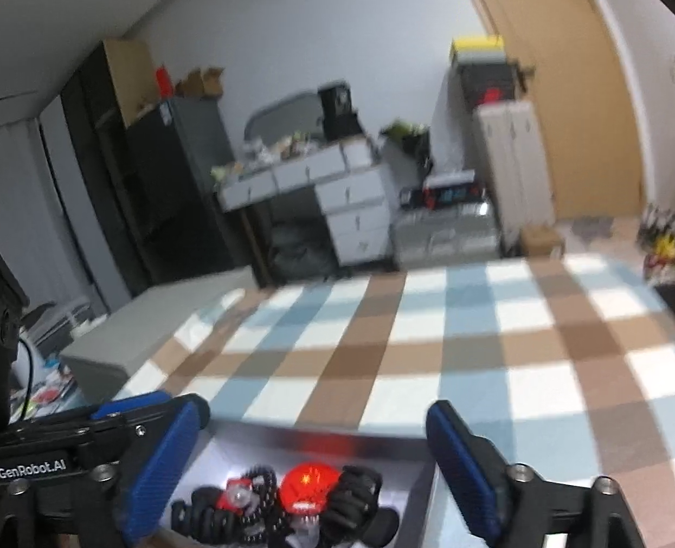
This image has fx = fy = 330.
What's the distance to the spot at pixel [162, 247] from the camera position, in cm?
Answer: It's 218 centimetres away.
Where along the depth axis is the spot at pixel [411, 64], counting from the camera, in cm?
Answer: Estimated at 169 centimetres.
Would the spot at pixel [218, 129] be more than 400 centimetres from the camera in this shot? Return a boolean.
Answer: False
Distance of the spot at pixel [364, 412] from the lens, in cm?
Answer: The spot at pixel [364, 412] sits about 27 centimetres away.
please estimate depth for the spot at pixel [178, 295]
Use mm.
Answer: Maybe 685 millimetres.
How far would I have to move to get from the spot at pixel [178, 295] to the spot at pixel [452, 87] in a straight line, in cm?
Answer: 185 centimetres or so.
